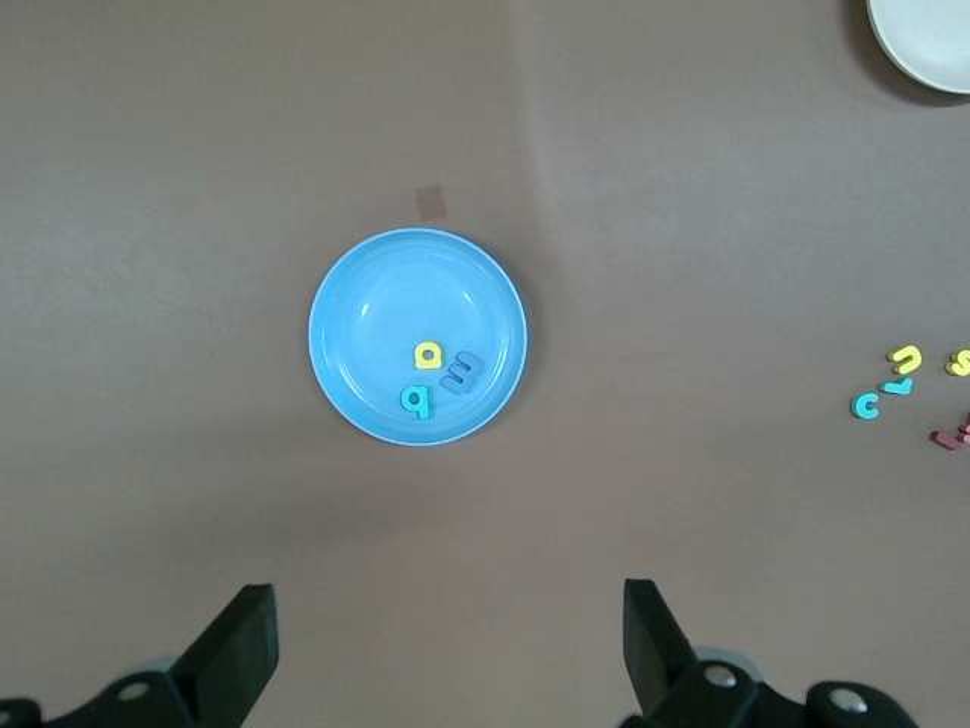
<question>Does the width of the blue plate exceed 3.2 inches? (yes/no)</question>
<answer>Yes.</answer>
<question>For this image, determine the depth of the blue plate.</question>
<answer>21.7 inches.</answer>
